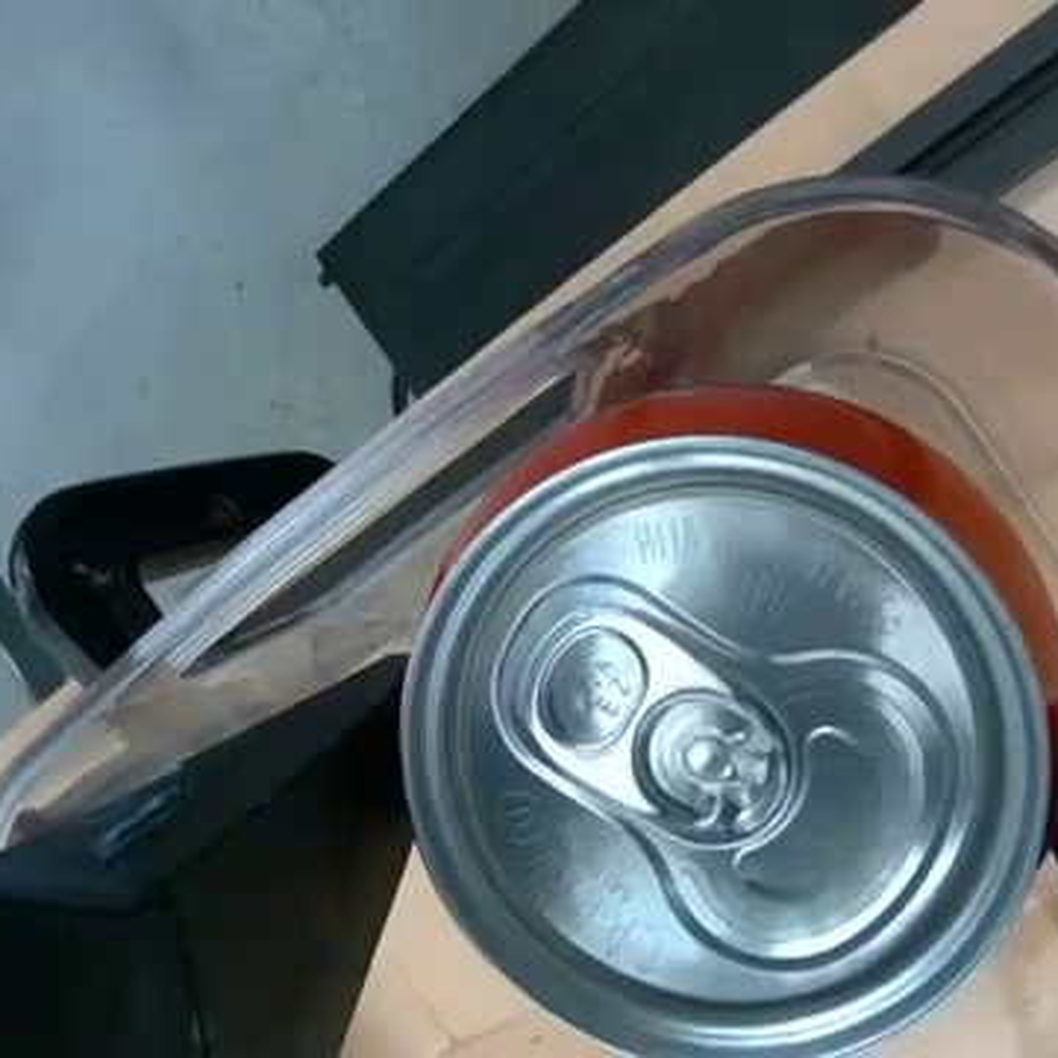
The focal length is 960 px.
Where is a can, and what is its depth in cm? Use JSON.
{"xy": [739, 659], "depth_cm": 8.2}
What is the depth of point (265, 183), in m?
0.98
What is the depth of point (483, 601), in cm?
8.6
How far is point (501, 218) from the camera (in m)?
0.58
